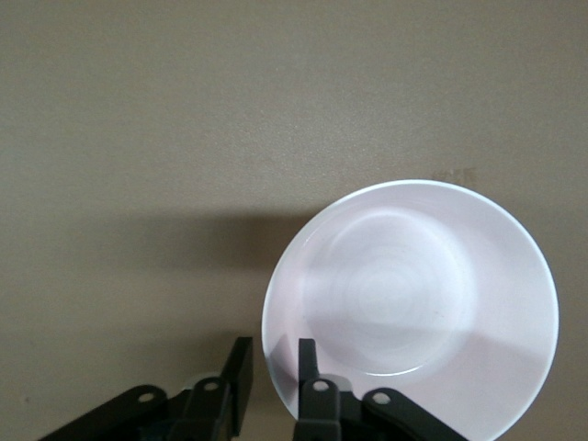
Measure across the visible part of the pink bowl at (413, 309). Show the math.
Real span ≈ 11.7 cm
Opposite edges: (268, 286), (558, 325)
Apparent span = sqrt((558 - 268)^2 + (325 - 286)^2) = 293 px
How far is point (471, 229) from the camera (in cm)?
16.2
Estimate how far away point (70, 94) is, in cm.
17.9
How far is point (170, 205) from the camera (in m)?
0.185
